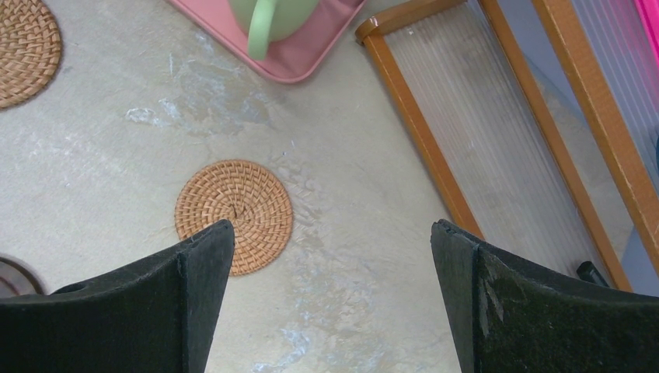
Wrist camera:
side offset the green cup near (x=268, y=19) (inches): left: 1.7
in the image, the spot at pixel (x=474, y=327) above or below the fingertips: below
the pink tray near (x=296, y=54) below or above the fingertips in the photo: above
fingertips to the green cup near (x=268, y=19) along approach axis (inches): 5.9
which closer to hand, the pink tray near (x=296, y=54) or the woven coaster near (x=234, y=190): woven coaster
